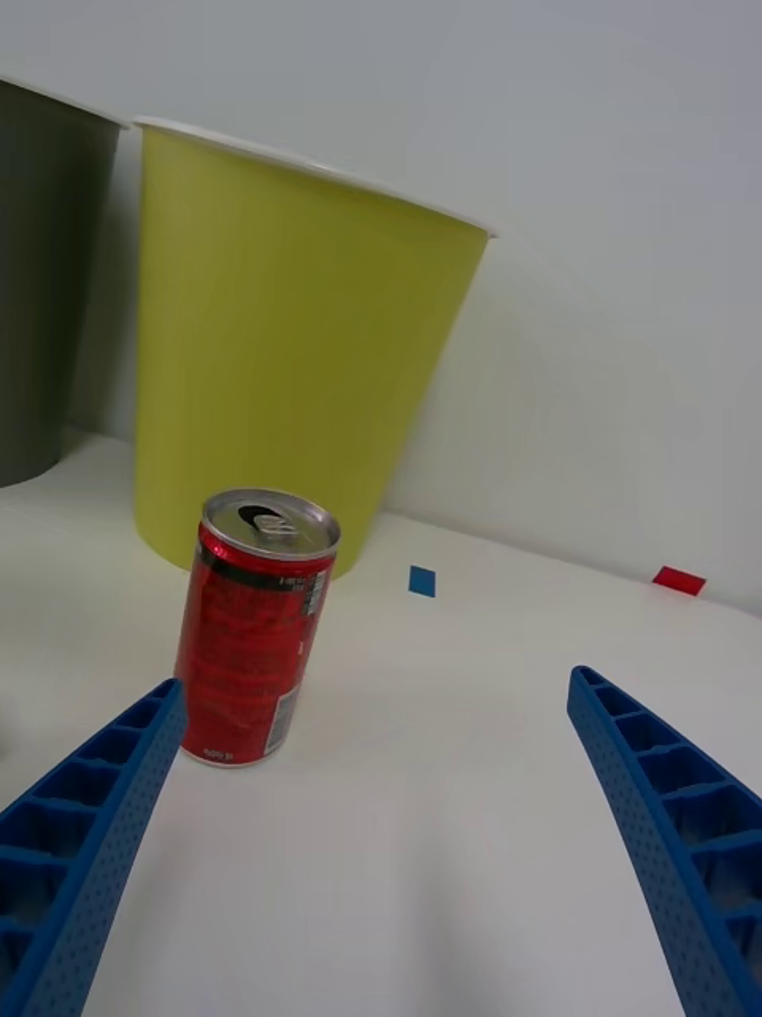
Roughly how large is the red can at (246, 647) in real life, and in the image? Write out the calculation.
Physical span ≈ 11.2 cm
Endpoints: (223, 765), (277, 492)
Span in the image = √((277 - 223)² + (765 - 492)²) = 278 px
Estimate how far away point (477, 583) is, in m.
0.463
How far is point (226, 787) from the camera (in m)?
0.247
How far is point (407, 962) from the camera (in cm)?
20.5
